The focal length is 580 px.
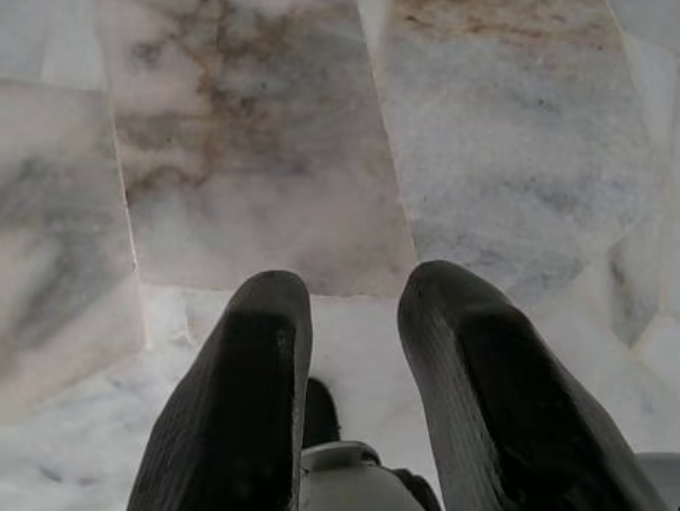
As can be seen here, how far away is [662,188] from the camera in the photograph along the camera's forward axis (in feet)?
2.391

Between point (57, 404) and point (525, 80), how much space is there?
2.221ft

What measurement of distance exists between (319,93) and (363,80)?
0.186 ft

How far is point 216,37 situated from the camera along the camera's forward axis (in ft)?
2.276

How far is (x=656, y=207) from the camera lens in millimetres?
725

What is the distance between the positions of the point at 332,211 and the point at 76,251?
0.985 feet

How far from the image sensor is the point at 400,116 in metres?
0.705

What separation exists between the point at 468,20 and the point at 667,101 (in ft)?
0.898

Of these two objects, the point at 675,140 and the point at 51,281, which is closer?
the point at 51,281

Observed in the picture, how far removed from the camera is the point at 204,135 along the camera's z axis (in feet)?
2.228

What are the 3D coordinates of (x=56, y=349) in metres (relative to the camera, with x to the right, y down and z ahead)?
(-0.322, 0.107, 0.643)

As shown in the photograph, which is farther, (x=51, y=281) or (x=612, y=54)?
(x=612, y=54)

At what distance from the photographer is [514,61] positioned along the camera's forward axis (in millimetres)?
728

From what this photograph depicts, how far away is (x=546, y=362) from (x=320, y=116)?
65.3cm

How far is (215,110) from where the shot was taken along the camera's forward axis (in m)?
0.684

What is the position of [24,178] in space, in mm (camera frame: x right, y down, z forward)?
(-370, -90, 660)

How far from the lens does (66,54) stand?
0.677 meters

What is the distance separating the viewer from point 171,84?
0.682 meters

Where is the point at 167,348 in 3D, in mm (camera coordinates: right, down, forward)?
(-197, 105, 652)

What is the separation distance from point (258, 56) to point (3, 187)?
33.8 centimetres
